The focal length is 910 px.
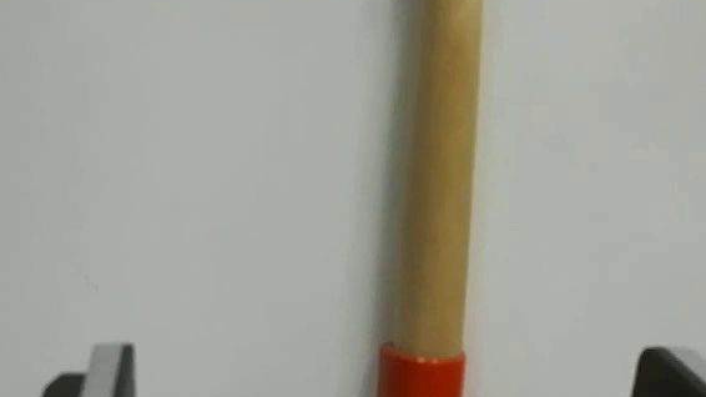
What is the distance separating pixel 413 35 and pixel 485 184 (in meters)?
0.035

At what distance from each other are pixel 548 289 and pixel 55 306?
4.37 inches

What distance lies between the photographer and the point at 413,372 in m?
0.192

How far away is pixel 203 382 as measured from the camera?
20.8 centimetres

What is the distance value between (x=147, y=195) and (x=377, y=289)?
0.056 metres

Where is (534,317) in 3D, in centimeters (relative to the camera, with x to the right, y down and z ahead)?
(3.9, 2.6, 20.8)

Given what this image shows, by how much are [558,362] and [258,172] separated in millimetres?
78

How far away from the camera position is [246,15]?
199mm

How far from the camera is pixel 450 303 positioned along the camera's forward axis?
0.635 feet

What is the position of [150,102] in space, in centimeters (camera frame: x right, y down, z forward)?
(-4.5, -2.1, 20.1)

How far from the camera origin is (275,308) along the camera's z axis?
20.6cm

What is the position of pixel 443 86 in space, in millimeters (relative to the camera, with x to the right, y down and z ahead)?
(17, -22, 189)

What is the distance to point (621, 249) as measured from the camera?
0.678 ft

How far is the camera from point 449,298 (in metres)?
0.193

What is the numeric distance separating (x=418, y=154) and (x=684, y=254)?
62 mm

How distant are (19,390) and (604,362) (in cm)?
13.4

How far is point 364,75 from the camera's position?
20.1 centimetres

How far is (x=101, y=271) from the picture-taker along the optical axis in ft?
0.671
